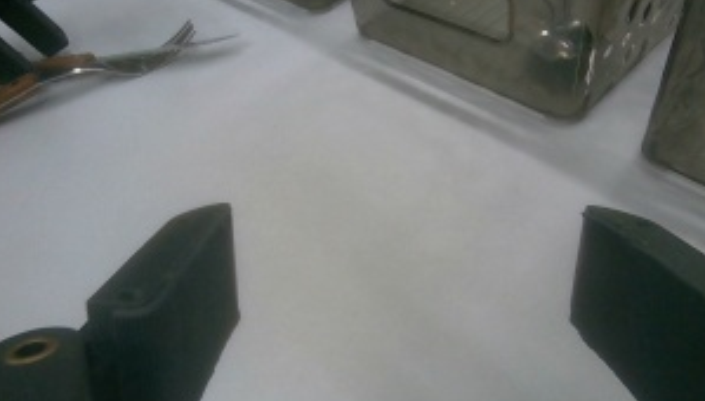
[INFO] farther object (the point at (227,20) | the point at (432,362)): the point at (227,20)
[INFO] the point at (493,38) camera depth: 9.1in
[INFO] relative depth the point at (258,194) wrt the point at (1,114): -3.5in
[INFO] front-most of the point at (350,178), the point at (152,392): the point at (152,392)
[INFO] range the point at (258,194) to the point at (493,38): 5.1in
